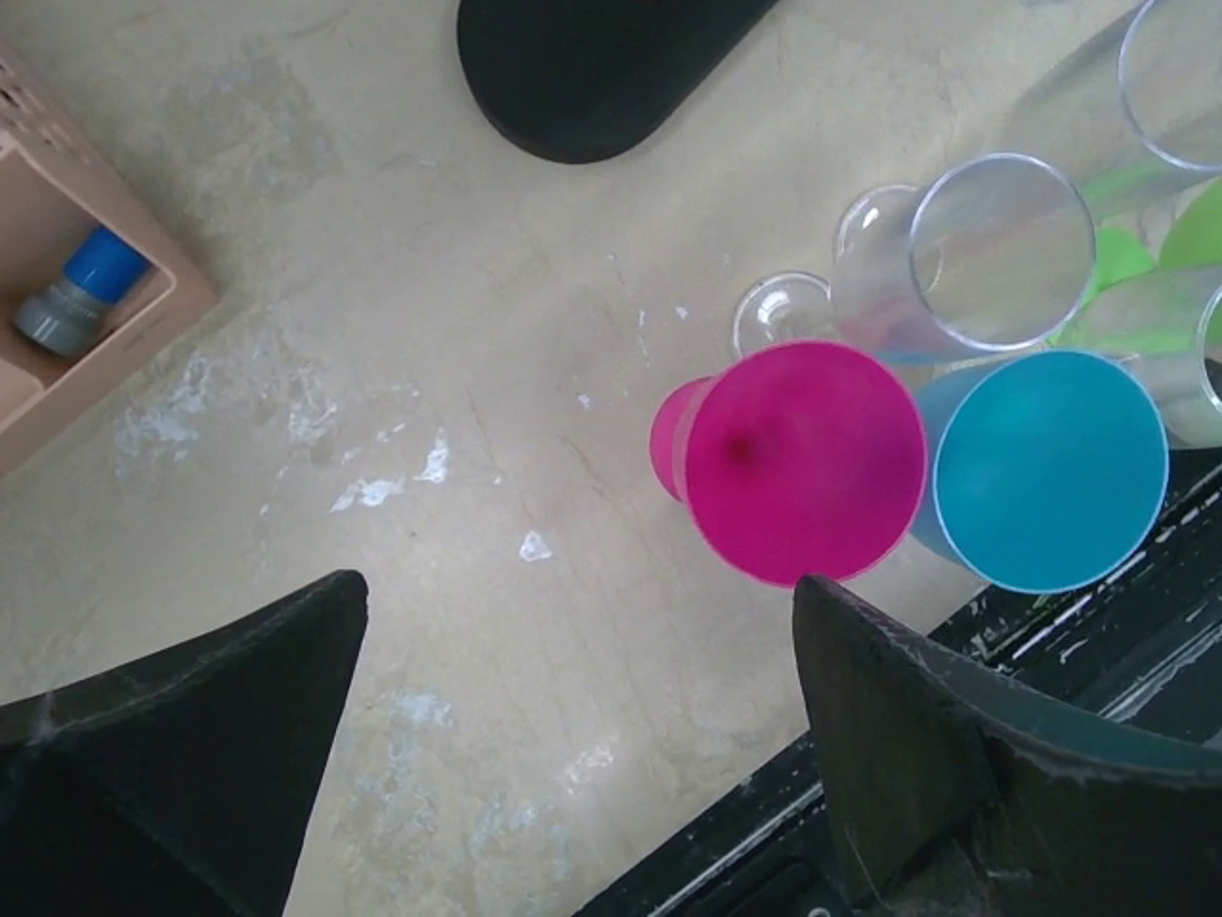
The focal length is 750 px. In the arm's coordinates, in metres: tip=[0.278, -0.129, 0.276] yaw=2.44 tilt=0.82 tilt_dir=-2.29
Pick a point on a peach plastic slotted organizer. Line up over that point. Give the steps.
Peach plastic slotted organizer: pixel (62, 190)
Spot straight below the gripper: (589, 502)
Gap right in the picture ≈ -0.224 m
Gap up in the picture ≈ 0.138 m
Picture right, in the arm's axes = (cos(yaw), sin(yaw)) = (cos(2.44), sin(2.44)) = (-0.764, 0.645)
Picture up, in the arm's axes = (-sin(yaw), cos(yaw)) = (-0.645, -0.764)
Move = gap right × picture right + gap up × picture up = -0.224 × (-0.764, 0.645) + 0.138 × (-0.645, -0.764) = (0.082, -0.250) m
New position = tip + move = (0.278, -0.129) + (0.082, -0.250) = (0.360, -0.379) m
Length of the move = √(0.082² + (-0.250)²) = 0.263 m
Already lined up (within 0.02 m)? 0.263 ≥ 0.02, so no
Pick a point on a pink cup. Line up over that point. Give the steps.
Pink cup: pixel (791, 453)
Spot straight below the gripper: (589, 502)
Gap right in the picture ≈ 0.091 m
Gap up in the picture ≈ 0.027 m
Picture right, in the arm's axes = (cos(yaw), sin(yaw)) = (cos(2.44), sin(2.44)) = (-0.764, 0.645)
Picture up, in the arm's axes = (-sin(yaw), cos(yaw)) = (-0.645, -0.764)
Move = gap right × picture right + gap up × picture up = 0.091 × (-0.764, 0.645) + 0.027 × (-0.645, -0.764) = (-0.087, 0.038) m
New position = tip + move = (0.278, -0.129) + (-0.087, 0.038) = (0.191, -0.091) m
Length of the move = √((-0.087)² + 0.038²) = 0.095 m
Already lined up (within 0.02 m)? 0.095 ≥ 0.02, so no
